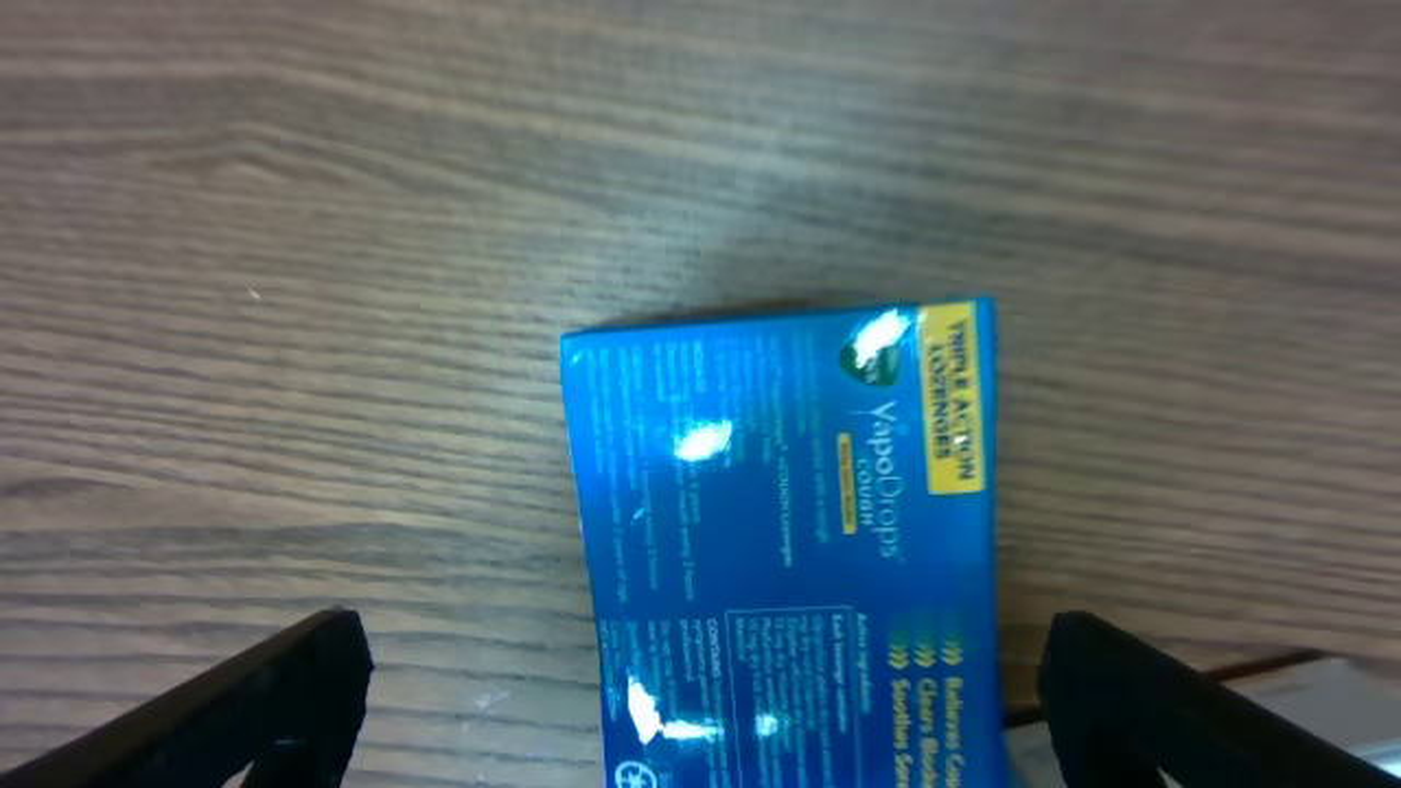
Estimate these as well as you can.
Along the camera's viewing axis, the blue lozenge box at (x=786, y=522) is 133 millimeters out.
